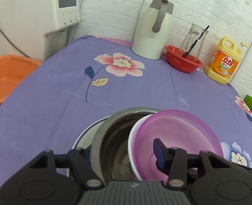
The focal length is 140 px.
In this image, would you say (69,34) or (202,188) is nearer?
(202,188)

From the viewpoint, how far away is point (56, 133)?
19.5 centimetres

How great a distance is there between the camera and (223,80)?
0.59 meters

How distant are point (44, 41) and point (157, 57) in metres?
0.47

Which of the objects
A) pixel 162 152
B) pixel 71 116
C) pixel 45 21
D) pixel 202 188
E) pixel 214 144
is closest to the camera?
pixel 202 188

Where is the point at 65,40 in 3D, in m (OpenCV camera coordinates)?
(-0.323, -0.323, 0.642)

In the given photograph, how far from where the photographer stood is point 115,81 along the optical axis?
34.8 cm

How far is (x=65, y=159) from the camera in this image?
0.09m

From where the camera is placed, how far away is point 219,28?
538mm

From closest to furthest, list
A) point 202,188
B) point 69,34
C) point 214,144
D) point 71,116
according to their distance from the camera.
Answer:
1. point 202,188
2. point 214,144
3. point 71,116
4. point 69,34

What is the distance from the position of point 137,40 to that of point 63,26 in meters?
0.30

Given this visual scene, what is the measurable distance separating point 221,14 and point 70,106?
78.2 cm

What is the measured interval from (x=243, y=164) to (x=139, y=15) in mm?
695

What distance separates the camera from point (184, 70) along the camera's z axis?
533 mm

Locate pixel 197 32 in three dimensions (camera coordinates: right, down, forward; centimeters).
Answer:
(27.7, -28.2, 45.5)

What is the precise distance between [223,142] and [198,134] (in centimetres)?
20.4

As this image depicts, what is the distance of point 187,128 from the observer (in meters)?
0.15

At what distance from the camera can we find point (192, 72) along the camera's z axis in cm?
58.3

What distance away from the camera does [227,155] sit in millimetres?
243

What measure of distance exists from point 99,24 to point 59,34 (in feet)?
0.66

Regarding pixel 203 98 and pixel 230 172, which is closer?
pixel 230 172

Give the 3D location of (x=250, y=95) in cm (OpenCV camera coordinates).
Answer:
(91.4, -6.8, 73.8)

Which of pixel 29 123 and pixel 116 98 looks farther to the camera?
pixel 116 98
